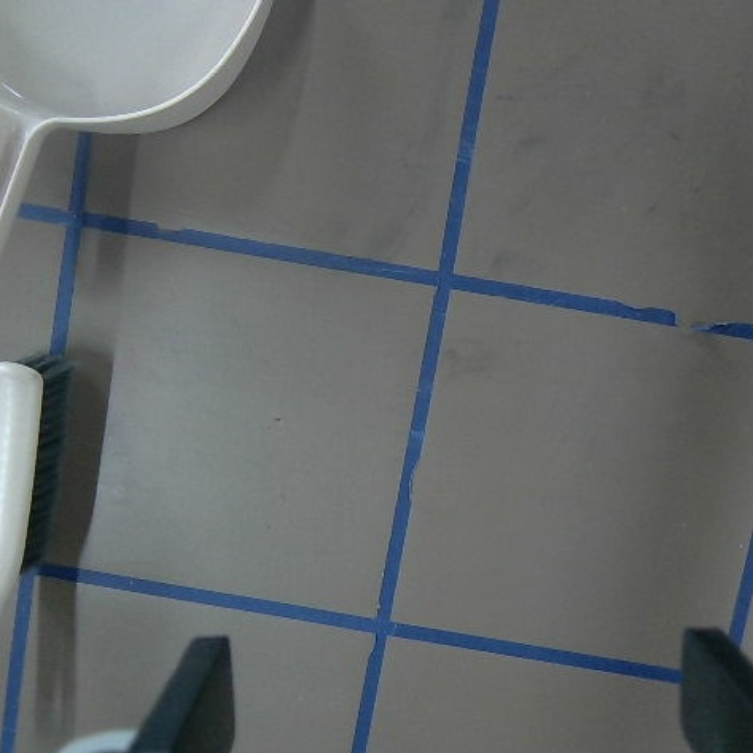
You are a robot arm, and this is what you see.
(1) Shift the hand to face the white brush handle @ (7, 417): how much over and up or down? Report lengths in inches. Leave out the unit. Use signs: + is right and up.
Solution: -9.7, 0.4
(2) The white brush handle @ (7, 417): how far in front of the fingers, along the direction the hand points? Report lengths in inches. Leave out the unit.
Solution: 11.1
